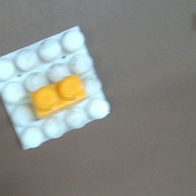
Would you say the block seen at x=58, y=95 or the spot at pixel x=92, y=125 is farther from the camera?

The spot at pixel x=92, y=125 is deeper.

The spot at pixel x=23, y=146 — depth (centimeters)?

41 centimeters or so.

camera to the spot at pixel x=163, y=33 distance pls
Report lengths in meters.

About 0.46 meters.

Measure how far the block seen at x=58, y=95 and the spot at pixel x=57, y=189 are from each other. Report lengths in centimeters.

approx 15 centimeters

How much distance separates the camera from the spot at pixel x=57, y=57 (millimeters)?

About 399 millimeters from the camera.

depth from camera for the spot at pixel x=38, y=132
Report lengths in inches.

16 inches.

